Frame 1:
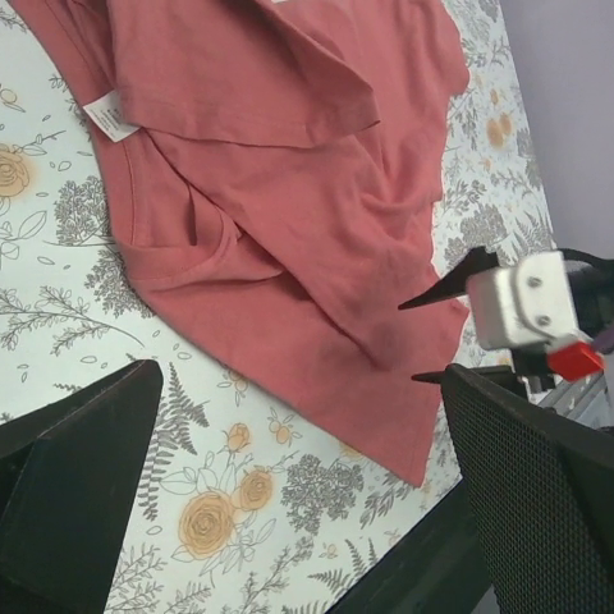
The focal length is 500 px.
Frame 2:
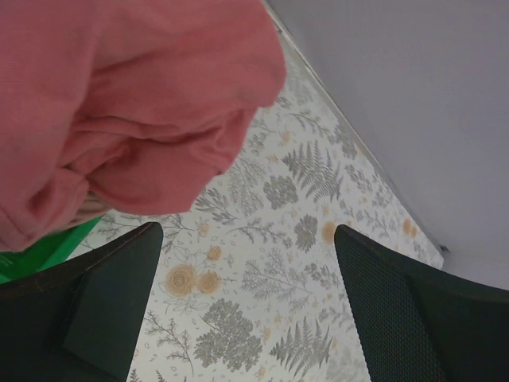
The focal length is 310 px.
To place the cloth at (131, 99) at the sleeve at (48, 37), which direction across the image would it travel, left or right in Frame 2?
left
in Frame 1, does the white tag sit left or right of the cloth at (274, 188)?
left
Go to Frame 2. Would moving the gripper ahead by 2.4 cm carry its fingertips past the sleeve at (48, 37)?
no
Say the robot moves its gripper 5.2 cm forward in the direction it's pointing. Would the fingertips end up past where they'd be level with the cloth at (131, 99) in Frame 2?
no
